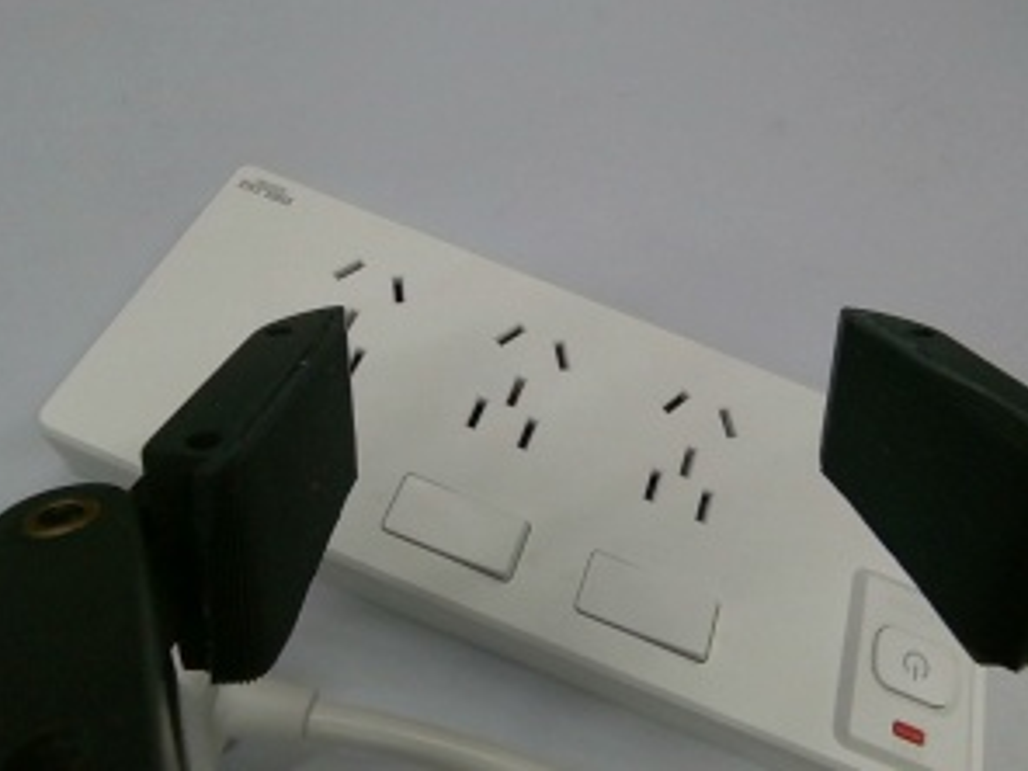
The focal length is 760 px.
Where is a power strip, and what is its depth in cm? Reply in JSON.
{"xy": [595, 519], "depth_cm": 16.7}
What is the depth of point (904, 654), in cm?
16.1
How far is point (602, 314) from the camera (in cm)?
19.5
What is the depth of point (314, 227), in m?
0.195
